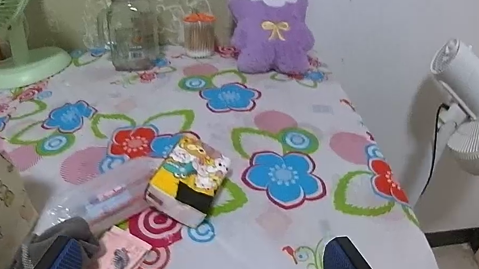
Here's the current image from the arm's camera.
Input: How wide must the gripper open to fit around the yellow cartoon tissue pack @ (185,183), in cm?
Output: 5.0
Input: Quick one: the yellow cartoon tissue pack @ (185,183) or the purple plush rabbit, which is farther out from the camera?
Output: purple plush rabbit
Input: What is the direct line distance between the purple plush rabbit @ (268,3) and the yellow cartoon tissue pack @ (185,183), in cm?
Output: 36.8
